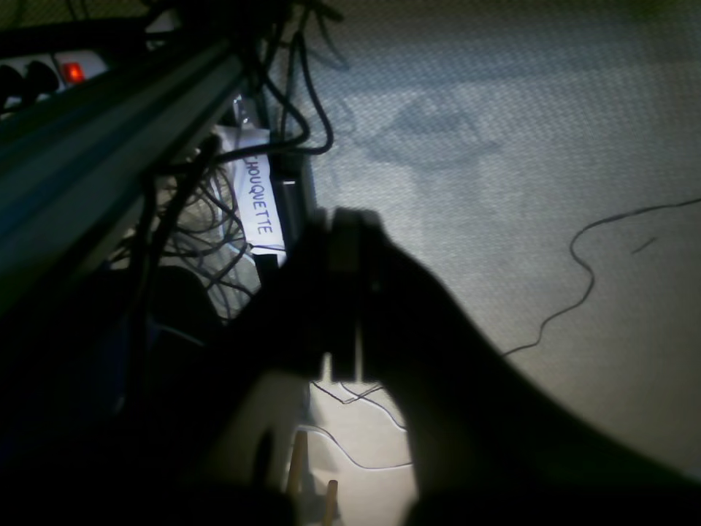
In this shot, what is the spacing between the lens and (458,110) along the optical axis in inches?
22.73

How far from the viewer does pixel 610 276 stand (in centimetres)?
73.3

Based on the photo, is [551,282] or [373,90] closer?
[373,90]

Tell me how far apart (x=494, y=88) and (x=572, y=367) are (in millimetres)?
630

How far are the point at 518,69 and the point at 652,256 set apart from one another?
429 mm

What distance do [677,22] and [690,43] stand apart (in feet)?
0.118

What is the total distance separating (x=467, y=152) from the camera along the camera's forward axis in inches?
24.04

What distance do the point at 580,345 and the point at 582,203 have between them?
0.337 m

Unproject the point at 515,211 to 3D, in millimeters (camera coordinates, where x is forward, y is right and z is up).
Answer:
(664, 274, 85)

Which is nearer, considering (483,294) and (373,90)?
(373,90)

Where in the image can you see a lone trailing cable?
[593,279]

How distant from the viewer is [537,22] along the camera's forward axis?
1.698 ft

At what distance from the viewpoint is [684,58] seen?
0.538 meters

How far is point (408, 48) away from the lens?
534 millimetres

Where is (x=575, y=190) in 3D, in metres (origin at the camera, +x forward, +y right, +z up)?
(0.643, 0.362, 0.117)

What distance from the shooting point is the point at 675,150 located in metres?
0.606

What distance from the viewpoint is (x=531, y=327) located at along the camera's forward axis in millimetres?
803
